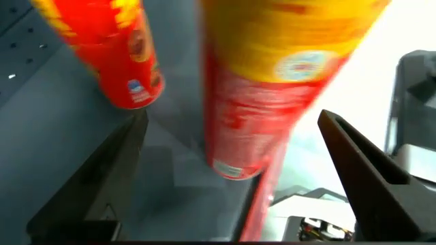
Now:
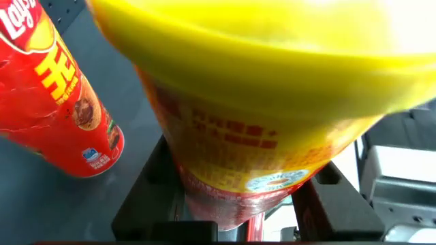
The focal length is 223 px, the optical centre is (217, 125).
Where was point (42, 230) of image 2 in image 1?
[87, 143]
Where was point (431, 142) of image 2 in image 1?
out of view
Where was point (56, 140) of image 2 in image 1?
[112, 63]
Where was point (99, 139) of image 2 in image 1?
[144, 73]
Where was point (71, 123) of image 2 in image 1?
[125, 50]
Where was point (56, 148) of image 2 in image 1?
[110, 71]
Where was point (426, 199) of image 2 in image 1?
out of view
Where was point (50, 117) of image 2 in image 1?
[111, 38]
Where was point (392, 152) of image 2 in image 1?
[426, 154]
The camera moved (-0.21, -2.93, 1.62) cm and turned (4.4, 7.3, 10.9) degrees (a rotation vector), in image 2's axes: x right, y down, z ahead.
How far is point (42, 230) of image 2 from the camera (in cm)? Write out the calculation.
Match in image 1: (87, 143)
Lens distortion: small
Without the rotation = (87, 143) rotated by (-4.4, -7.3, -10.9) degrees = (52, 192)
Shift in y = 192 − 230 = -38 px
Pixels from centre = 192 − 125 = 67 px
Depth = (focal length × move down − pixels from centre × move ahead) ÷ shift = (223 × (-2.93) − 67 × 1.62) ÷ (-38) = (-653.39 − 108.54) ÷ (-38) = -761.93 ÷ (-38) = 20.1 cm
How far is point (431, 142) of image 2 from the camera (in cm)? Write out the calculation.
Match in image 1: out of view, so can't triangulate
Depth ≈ 36.2 cm
